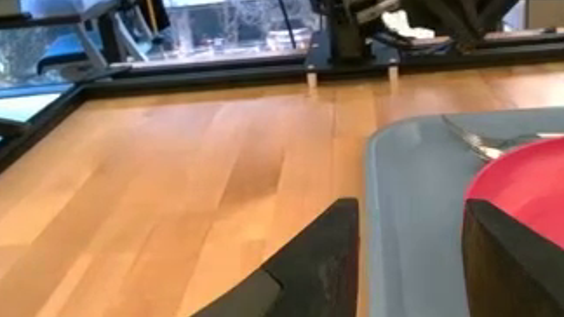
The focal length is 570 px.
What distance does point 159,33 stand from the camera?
8.872 feet

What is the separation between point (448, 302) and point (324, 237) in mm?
277

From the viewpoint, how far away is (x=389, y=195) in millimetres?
456

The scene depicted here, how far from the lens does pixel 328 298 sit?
0.230 ft

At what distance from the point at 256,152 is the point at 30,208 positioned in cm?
20.6

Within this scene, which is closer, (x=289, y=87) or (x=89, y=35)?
(x=289, y=87)

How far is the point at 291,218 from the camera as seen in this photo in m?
0.453

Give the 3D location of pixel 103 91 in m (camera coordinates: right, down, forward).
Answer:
(-0.239, -0.092, 0.799)

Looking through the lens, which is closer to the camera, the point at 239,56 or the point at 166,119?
the point at 166,119

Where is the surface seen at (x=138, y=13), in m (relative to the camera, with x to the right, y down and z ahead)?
(-0.616, -0.636, 2.518)

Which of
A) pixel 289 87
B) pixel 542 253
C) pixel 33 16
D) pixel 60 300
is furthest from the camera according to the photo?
pixel 33 16

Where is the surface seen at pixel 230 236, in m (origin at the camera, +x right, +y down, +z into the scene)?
(-0.037, 0.058, 0.441)

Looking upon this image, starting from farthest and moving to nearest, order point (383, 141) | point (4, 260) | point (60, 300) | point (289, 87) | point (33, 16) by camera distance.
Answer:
point (33, 16), point (289, 87), point (383, 141), point (4, 260), point (60, 300)

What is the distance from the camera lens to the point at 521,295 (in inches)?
2.79

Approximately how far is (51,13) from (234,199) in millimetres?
1544

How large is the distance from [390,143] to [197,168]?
18.7 centimetres

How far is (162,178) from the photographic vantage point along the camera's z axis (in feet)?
1.800

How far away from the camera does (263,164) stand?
1.802 feet

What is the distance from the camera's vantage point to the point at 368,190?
0.432m

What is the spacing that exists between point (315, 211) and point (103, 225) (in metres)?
0.172

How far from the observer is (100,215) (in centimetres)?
49.7

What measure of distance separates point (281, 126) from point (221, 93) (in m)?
0.157

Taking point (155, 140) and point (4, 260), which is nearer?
point (4, 260)
